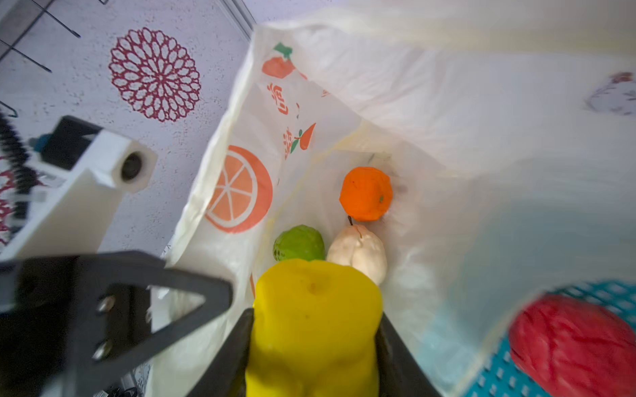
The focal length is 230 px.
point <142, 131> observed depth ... 48.5 centimetres.
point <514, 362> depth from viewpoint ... 21.2 centimetres.
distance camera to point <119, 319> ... 12.5 centimetres.
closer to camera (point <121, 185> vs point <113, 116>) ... Point <121, 185>.
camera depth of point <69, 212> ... 12.8 centimetres.
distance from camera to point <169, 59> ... 48.4 centimetres.
